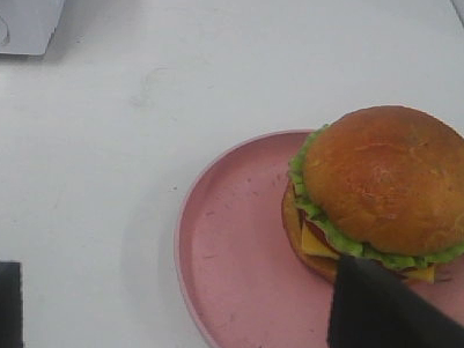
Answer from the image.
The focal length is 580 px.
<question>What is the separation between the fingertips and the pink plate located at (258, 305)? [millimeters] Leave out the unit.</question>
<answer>267</answer>
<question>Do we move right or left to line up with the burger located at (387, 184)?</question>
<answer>right</answer>
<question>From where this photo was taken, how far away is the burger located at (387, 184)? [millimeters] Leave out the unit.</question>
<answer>329</answer>
